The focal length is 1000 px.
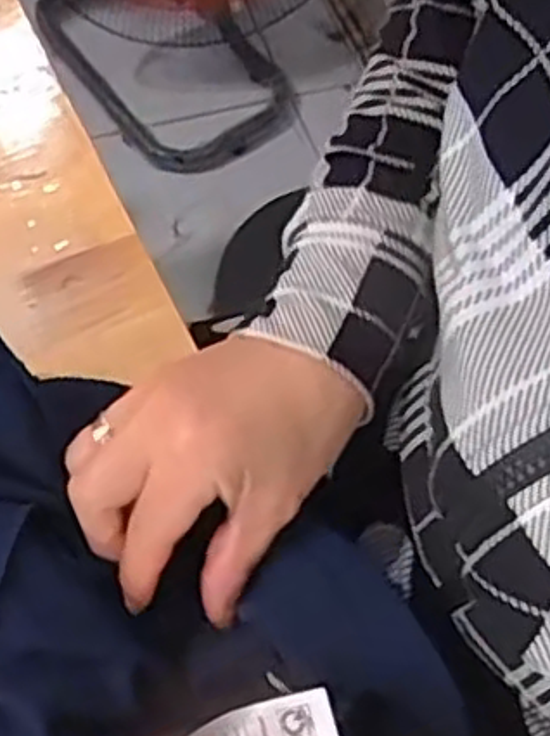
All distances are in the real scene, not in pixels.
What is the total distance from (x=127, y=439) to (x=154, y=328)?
0.13 metres

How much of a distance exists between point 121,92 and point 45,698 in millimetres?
1304

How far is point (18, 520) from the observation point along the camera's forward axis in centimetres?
35.7

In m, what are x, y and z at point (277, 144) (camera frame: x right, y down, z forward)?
(0.000, -0.321, 1.470)

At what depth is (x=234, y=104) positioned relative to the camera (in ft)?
4.92

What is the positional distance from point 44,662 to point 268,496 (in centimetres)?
9.9

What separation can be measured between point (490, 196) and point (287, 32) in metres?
1.36

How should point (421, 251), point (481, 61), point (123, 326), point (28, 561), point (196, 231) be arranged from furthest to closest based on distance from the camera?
point (196, 231) > point (123, 326) > point (421, 251) > point (28, 561) > point (481, 61)

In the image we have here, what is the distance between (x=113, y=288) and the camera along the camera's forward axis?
486 millimetres

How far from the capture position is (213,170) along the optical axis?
1448mm

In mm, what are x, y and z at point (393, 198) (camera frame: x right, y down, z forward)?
(45, -65, 400)

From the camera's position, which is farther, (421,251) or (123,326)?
(123,326)

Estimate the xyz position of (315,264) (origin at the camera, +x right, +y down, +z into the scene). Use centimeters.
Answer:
(1.5, -4.0, 39.6)

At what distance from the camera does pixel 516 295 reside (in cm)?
29.1

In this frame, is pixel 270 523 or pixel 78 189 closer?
pixel 270 523

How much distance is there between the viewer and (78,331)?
18.67 inches

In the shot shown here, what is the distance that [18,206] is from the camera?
1.649ft

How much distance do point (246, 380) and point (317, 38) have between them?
4.528ft

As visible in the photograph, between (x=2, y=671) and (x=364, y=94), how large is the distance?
27.1 cm

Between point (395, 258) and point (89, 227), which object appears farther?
point (89, 227)

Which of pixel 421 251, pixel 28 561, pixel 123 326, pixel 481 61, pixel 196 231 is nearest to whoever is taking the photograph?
pixel 481 61

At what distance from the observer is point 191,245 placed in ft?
4.60

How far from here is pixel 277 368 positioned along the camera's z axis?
367mm
